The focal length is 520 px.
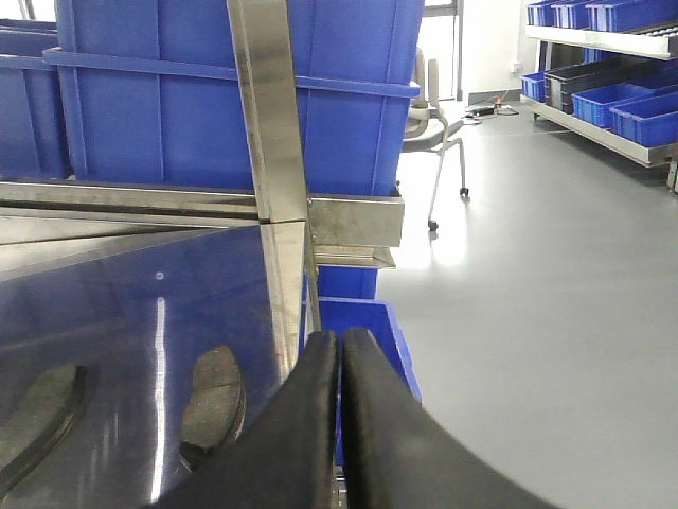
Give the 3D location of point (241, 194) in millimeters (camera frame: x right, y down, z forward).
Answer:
(-134, -59, 709)

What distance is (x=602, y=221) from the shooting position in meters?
3.36

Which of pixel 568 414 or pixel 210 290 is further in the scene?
pixel 568 414

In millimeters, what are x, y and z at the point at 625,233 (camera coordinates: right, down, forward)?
(1718, -27, 3183)

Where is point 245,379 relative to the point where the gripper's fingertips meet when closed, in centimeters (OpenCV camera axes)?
(-6.9, 7.3, 26.4)

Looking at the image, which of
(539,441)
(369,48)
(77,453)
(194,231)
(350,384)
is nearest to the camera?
(350,384)

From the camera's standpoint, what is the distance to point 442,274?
9.294 ft

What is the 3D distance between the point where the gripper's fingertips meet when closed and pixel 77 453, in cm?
28.7

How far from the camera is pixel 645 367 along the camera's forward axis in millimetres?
2116

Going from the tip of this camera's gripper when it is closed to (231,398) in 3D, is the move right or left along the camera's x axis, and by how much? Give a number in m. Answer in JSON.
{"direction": "left", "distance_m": 0.074}

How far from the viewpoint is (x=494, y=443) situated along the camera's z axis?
1.73 metres

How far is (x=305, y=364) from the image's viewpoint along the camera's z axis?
100mm

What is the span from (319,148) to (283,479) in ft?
2.40

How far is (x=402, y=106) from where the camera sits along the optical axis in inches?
30.02

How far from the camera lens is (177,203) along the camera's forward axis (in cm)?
70.6

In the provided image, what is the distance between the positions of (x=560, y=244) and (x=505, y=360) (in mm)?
1178

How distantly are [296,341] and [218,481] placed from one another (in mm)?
367

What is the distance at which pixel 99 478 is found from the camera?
312mm

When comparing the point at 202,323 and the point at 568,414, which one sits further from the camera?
the point at 568,414

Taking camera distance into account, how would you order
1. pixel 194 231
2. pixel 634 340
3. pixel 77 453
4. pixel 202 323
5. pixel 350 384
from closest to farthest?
pixel 350 384 < pixel 77 453 < pixel 202 323 < pixel 194 231 < pixel 634 340

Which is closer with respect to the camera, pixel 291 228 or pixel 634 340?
pixel 291 228

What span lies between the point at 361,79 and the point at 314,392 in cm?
69.6

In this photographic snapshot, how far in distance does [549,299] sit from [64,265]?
242.9cm

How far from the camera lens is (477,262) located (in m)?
2.96

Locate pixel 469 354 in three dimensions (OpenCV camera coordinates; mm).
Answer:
(545, 489, 2208)

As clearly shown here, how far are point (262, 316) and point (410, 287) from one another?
2.23 meters

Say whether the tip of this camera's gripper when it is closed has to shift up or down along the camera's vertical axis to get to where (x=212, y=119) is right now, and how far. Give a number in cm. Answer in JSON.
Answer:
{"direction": "up", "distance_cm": 19.1}
